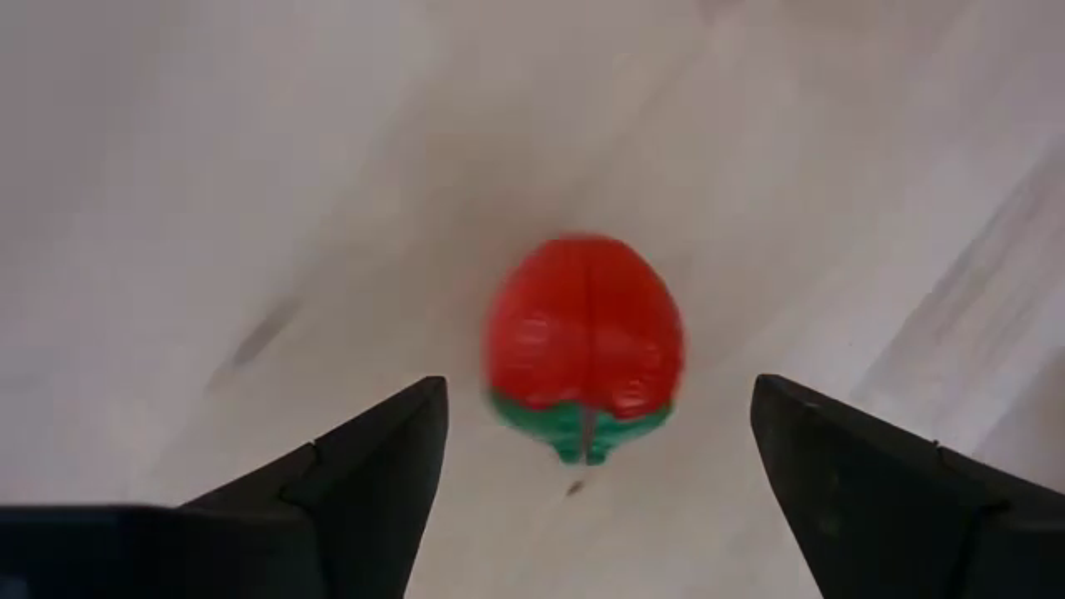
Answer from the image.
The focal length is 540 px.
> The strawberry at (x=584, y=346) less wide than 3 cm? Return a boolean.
False
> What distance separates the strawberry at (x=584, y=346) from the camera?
Roughly 9.8 cm.
